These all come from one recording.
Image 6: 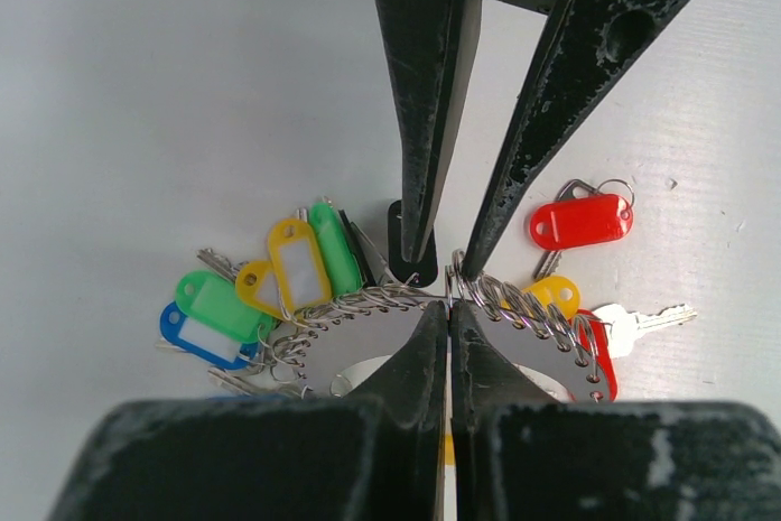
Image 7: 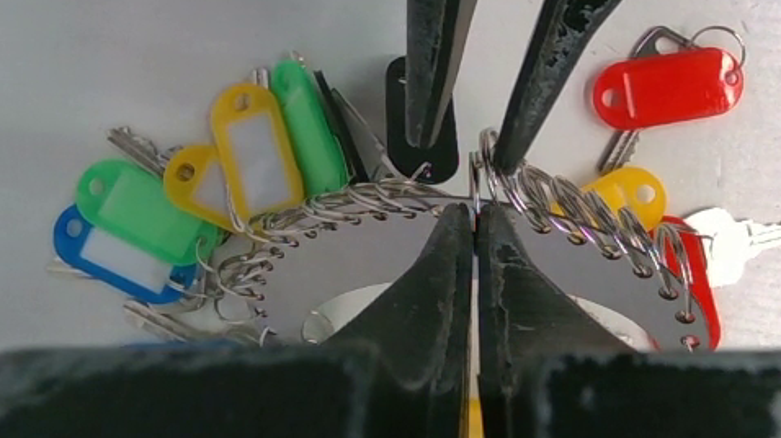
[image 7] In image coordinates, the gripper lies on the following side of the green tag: right.
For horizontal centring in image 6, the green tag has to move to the right.
